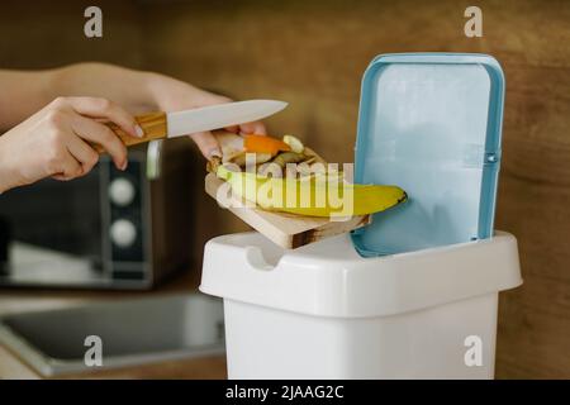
Q: I'm trying to figure out how much farther back the knife at [198, 120] is than pixel [369, 301]. Any idea? Answer in a sentence.
A: The distance from the camera to the knife at [198, 120] exceeds that to pixel [369, 301] by 0.21m.
Q: I'm trying to figure out how much farther back the orange vegetable piece at [265, 144] is than pixel [404, 267]. Any idea? Answer in a sentence.
A: The distance from the camera to the orange vegetable piece at [265, 144] exceeds that to pixel [404, 267] by 0.19m.
Q: How far back from the banana peel at [312, 193] is pixel [535, 230] along the optical axis? Answer in a sentence.
A: The depth of pixel [535, 230] exceeds that of the banana peel at [312, 193] by 0.20m.
Q: Of pixel [508, 137] and the wooden cutting board at [285, 222], which is a longer way from the camera? Answer in a sentence.
A: Between pixel [508, 137] and the wooden cutting board at [285, 222], the greater distance from the camera belongs to pixel [508, 137].
Q: Depth to the open lid at [431, 147], please. Answer in a sentence.
A: The estimated depth of the open lid at [431, 147] from the camera is 1.32m.
